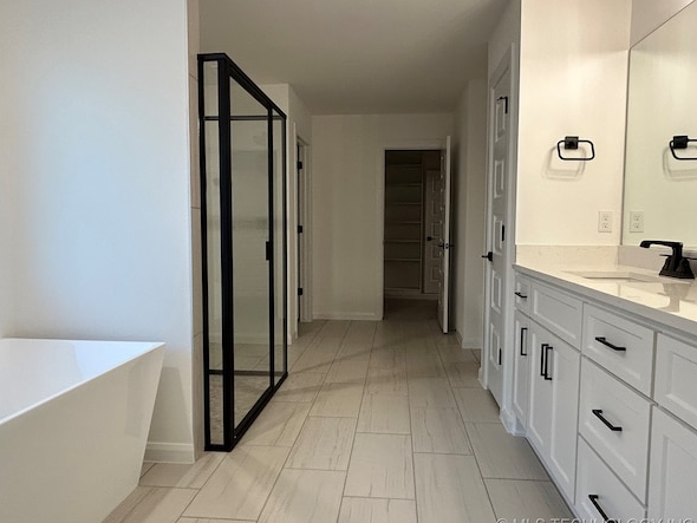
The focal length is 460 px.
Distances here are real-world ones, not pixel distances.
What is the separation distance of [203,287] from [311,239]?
306 centimetres

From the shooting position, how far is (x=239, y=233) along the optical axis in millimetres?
2515

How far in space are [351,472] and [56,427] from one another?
47.0 inches

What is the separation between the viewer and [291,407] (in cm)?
281

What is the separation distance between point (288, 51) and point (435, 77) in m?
1.28

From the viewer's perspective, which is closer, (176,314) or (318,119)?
(176,314)

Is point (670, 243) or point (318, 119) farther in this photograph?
point (318, 119)

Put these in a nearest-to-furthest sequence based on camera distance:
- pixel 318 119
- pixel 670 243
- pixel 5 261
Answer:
1. pixel 670 243
2. pixel 5 261
3. pixel 318 119

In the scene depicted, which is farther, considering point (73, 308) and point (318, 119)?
point (318, 119)

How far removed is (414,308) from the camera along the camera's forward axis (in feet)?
20.4

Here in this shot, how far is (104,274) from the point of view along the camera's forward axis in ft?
7.15

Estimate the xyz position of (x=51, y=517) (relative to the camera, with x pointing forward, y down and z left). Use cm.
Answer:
(143, 78, 90)

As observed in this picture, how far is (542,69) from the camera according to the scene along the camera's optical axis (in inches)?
92.5

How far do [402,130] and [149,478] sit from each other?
4.26 meters

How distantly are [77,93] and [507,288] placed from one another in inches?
92.2

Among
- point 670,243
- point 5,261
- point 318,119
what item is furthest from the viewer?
point 318,119

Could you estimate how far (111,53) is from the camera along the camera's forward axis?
6.89 ft

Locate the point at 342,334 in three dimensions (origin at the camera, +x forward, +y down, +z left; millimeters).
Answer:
(4684, 745, 64)

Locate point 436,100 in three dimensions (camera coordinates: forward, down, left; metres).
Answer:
(4.57, -1.61, -0.88)

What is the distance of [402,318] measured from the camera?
556 centimetres

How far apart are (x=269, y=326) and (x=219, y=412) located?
762 millimetres

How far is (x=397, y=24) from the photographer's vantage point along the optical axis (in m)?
2.85

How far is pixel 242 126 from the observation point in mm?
2562
